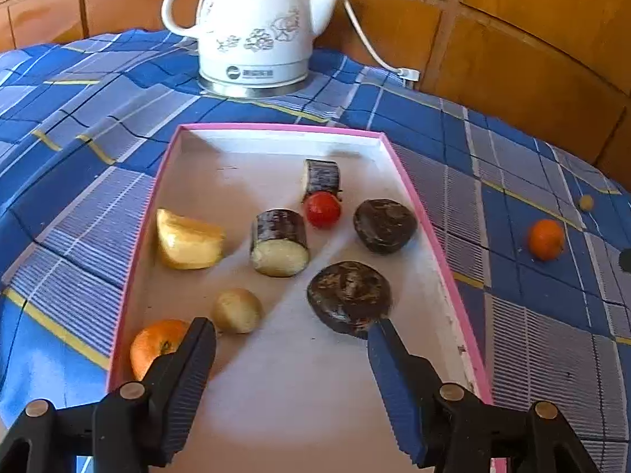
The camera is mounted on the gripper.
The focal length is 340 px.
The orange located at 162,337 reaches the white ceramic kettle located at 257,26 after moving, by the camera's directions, 2.3 centimeters right, 28.2 centimeters up and 18.4 centimeters forward.
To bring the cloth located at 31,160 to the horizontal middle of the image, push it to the right.
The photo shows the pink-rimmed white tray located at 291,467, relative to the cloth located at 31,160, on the right.
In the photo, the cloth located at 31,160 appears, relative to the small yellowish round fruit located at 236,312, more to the left.
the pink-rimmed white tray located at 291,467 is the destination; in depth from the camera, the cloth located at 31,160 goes closer
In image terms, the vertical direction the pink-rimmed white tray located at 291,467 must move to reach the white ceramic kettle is up.
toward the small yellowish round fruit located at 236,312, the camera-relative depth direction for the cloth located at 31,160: closer
